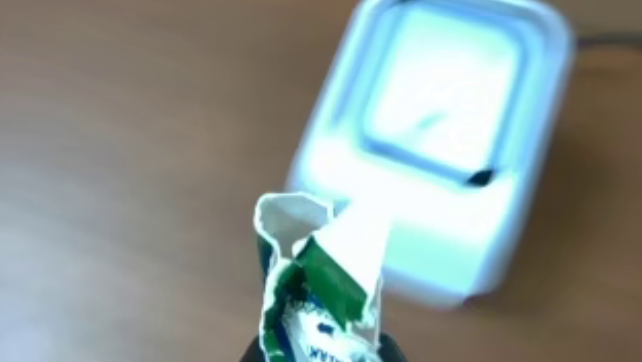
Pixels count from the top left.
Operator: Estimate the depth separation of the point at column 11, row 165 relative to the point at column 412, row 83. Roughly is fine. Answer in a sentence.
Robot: The point at column 11, row 165 is more remote from the camera than the point at column 412, row 83 by 3 in.
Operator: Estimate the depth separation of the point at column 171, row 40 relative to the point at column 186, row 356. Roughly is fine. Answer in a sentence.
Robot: The point at column 171, row 40 is more remote from the camera than the point at column 186, row 356 by 4 in.
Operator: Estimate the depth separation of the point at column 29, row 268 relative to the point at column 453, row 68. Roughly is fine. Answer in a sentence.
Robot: The point at column 29, row 268 is more remote from the camera than the point at column 453, row 68 by 2 in.
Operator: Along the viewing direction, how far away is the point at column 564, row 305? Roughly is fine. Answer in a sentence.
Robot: The point at column 564, row 305 sits 13 in from the camera.
